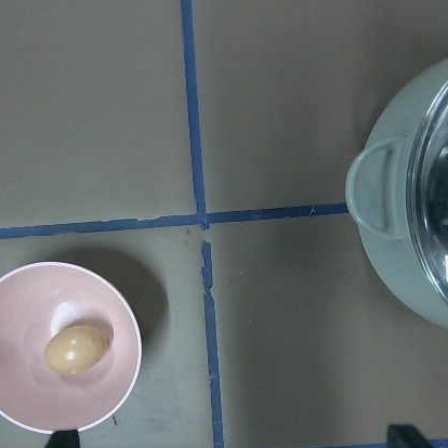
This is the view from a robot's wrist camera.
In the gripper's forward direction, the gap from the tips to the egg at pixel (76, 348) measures 28.9 cm.
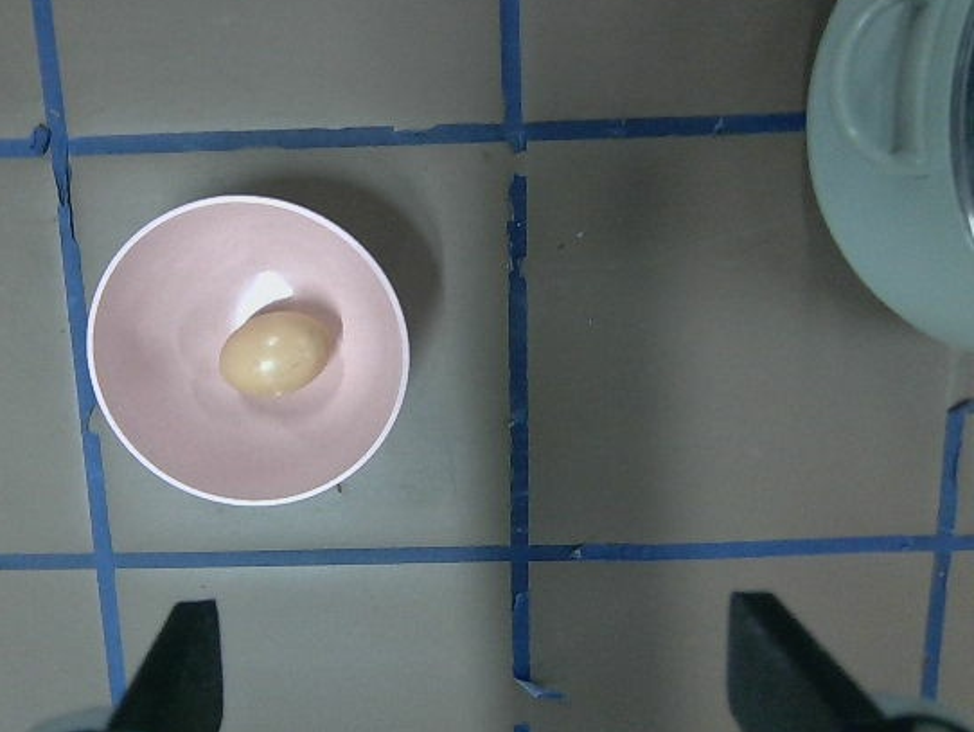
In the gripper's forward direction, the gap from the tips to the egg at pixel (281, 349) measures 26.0 cm.
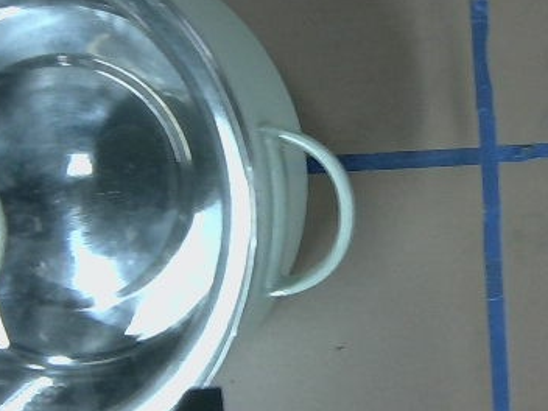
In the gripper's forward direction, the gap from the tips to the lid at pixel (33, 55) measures 21.4 cm.
